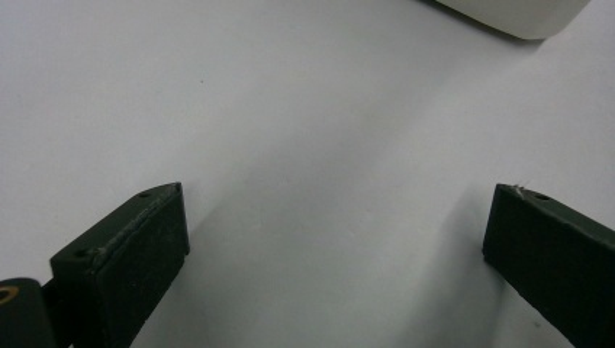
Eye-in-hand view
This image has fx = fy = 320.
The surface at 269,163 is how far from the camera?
~112 millimeters
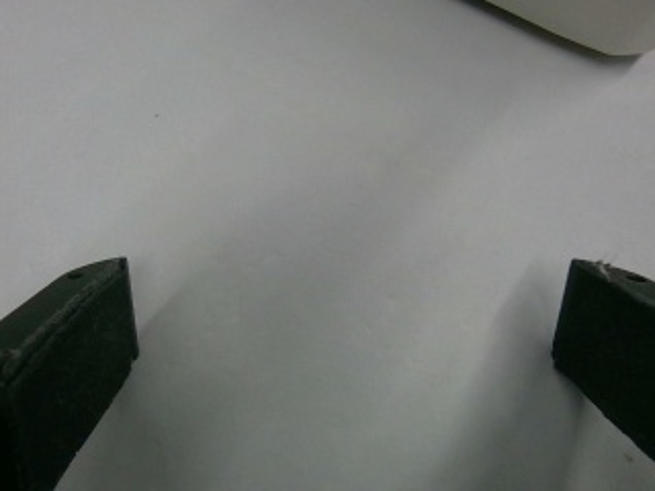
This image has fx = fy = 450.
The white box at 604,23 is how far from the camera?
~129 millimeters
